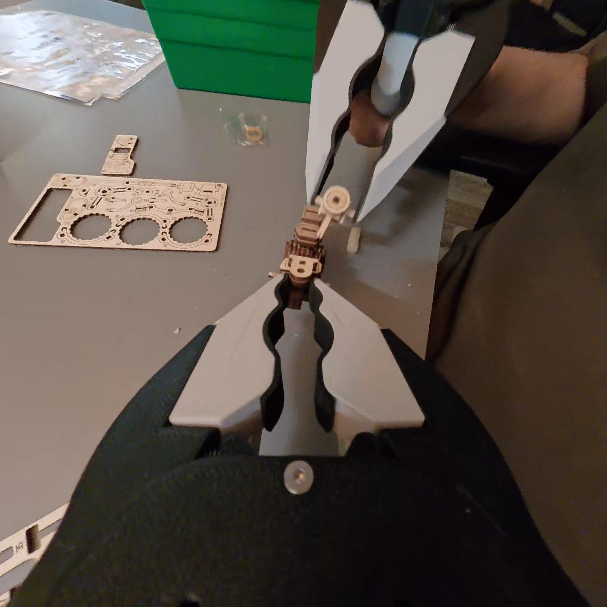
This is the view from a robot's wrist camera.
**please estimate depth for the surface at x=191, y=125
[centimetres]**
Around 31.4 centimetres.

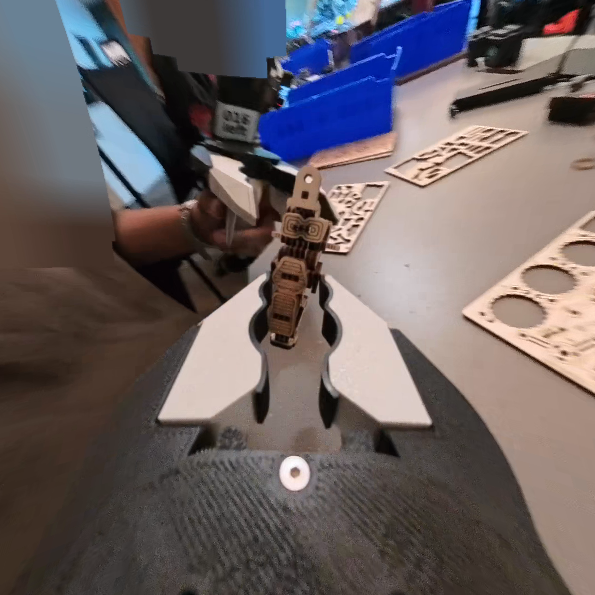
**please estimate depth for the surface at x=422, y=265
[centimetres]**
Around 25.8 centimetres.

